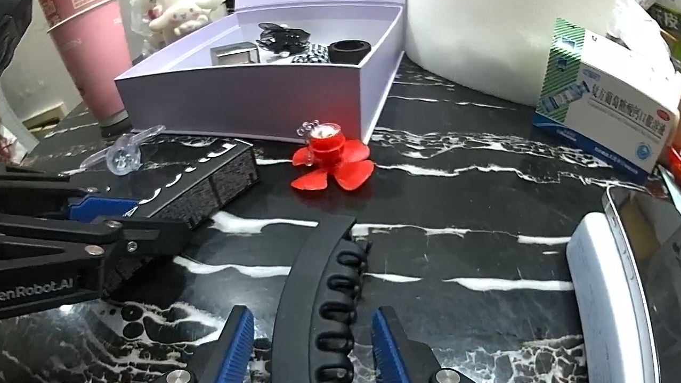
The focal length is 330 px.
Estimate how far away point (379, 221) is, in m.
0.167
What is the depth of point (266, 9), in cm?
35.1
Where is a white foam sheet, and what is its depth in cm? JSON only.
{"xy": [480, 19], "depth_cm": 21.7}
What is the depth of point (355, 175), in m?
0.180
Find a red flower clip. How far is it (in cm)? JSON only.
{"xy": [326, 151], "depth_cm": 17.7}
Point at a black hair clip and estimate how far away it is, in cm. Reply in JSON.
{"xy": [282, 40], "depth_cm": 33.1}
